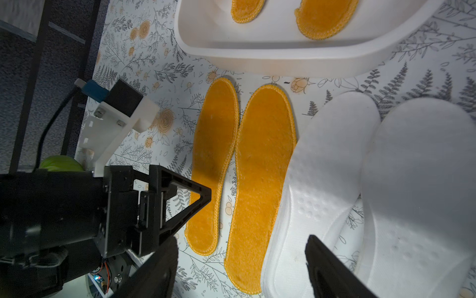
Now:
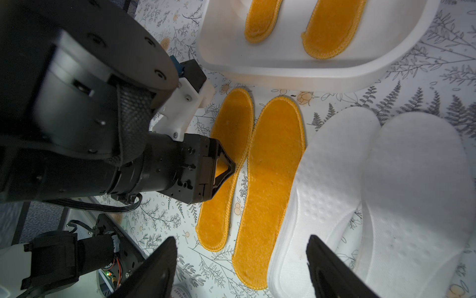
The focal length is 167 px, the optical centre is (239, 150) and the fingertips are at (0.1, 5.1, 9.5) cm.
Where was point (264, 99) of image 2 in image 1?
[253, 88]
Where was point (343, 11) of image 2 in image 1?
out of view
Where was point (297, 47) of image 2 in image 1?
[290, 27]
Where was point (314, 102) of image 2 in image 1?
[310, 89]
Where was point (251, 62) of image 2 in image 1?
[238, 45]
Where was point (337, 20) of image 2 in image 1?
out of view
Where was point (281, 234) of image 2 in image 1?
[274, 234]
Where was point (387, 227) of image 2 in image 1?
[391, 227]
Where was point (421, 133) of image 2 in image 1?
[431, 122]
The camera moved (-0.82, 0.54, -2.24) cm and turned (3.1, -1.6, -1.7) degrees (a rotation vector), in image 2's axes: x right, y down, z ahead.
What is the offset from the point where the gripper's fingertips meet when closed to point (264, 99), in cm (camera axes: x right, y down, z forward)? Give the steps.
Match in image 1: (253, 88)
Lens distortion: small
Without the rotation = (253, 88) rotated by (-3.1, 1.6, 1.7) degrees = (259, 98)
Parallax in x = 259 − 264 = -5 px, too small to triangulate
Depth ≈ 25.6 cm
Right of the camera ≈ 3.7 cm
Down from the camera ≈ -7.2 cm
Offset = (right, down, depth) − fingertips = (3.7, -7.2, 25.6) − (0.1, 5.1, 9.5) = (3.6, -12.3, 16.1) cm
Between the fingers? no
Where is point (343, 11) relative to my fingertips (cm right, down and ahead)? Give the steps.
Match in image 1: out of view, so can't triangulate
Depth ≈ 20.5 cm
Right of the camera ≈ 12.8 cm
Down from the camera ≈ -16.0 cm
Offset = (right, down, depth) − fingertips = (12.8, -16.0, 20.5) − (0.1, 5.1, 9.5) = (12.7, -21.1, 11.0) cm
Between the fingers? no
